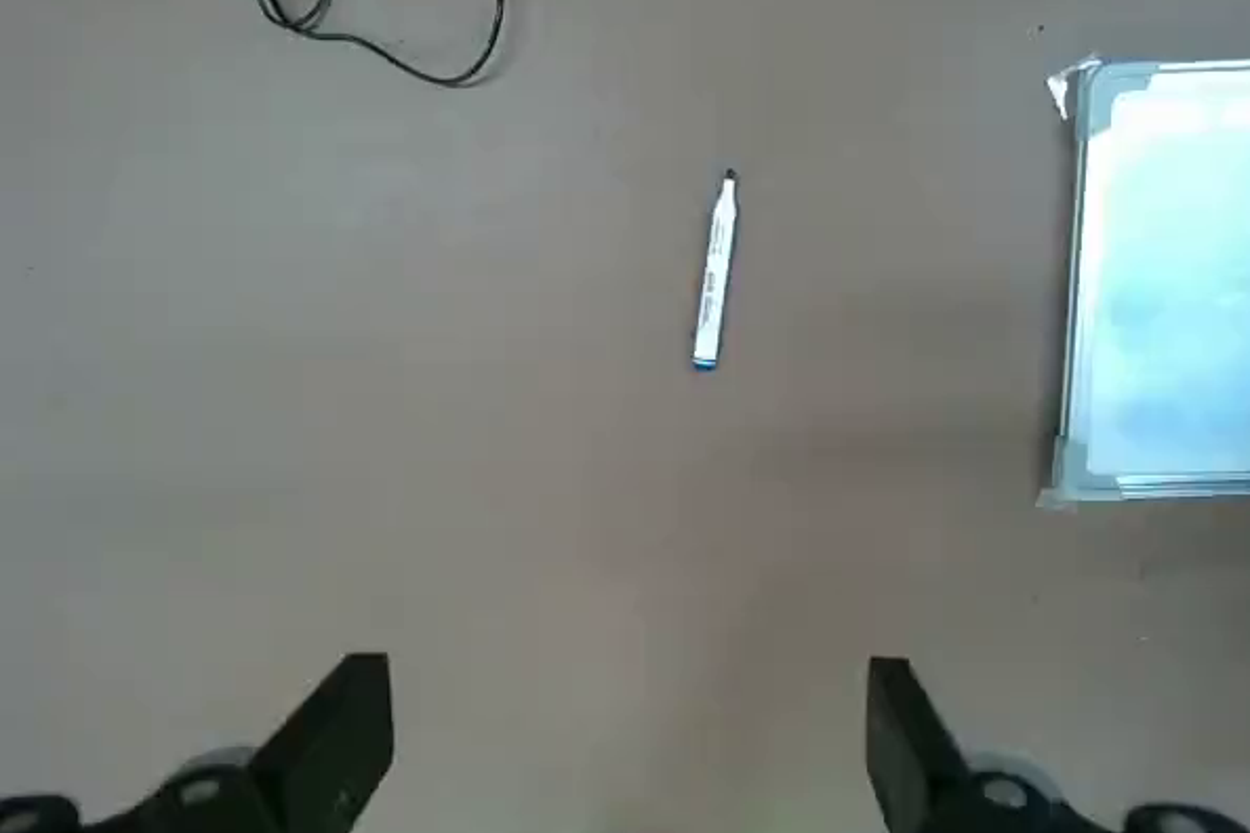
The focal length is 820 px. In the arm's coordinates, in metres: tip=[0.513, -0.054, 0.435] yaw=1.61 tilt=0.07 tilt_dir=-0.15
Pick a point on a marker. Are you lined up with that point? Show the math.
Marker: at (727, 205)
Going straight down, the gripper lands at: (683, 356)
Gap right in the image ≈ 0.030 m
Gap up in the image ≈ 0.105 m
Image right, in the arm's axes = (cos(yaw), sin(yaw)) = (cos(1.61), sin(1.61)) = (-0.039, 0.999)
Image up, in the arm's axes = (-sin(yaw), cos(yaw)) = (-0.999, -0.039)
Move = gap right × image right + gap up × image up = 0.030 × (-0.039, 0.999) + 0.105 × (-0.999, -0.039) = (-0.106, 0.026) m
Goal = tip + move = (0.513, -0.054) + (-0.106, 0.026) = (0.407, -0.028) m
Distance to move = √((-0.106)² + 0.026²) = 0.109 m
Lined up (within 0.02 m)? 0.109 ≥ 0.02, so no
